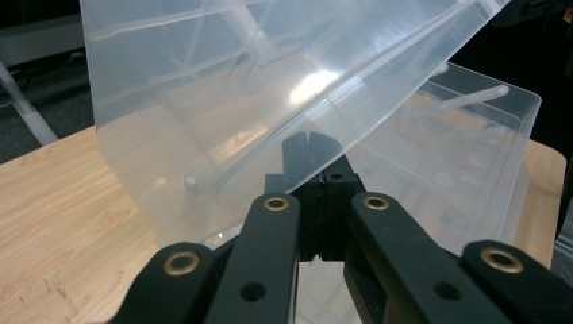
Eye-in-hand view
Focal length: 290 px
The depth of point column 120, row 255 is 12 in.
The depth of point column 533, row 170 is 18 in.
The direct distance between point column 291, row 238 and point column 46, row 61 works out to 87 in.
